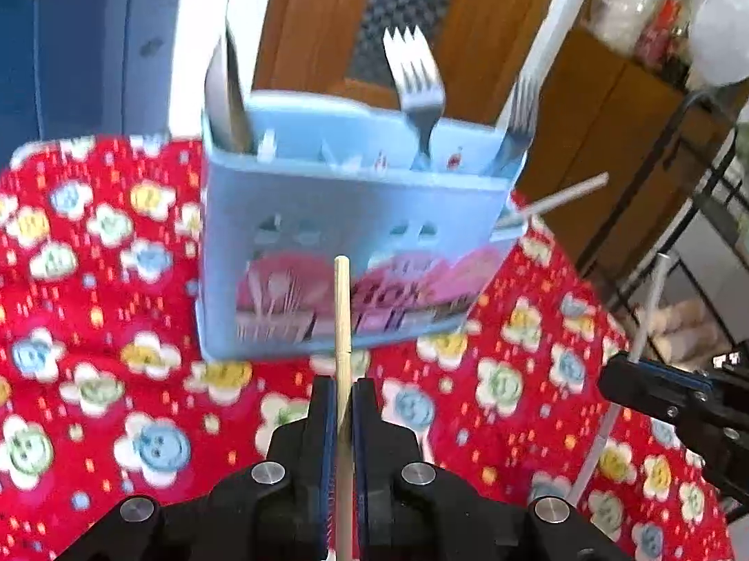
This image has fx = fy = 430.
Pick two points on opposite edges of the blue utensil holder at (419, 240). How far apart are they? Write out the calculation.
Physical span ≈ 14.2 cm
Opposite edges: (357, 347), (366, 106)
Span in pixels = sqrt((366 - 357)^2 + (347 - 106)^2) = 241 px
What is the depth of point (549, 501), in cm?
6.6
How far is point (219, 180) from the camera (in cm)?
15.9
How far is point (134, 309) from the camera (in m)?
0.254
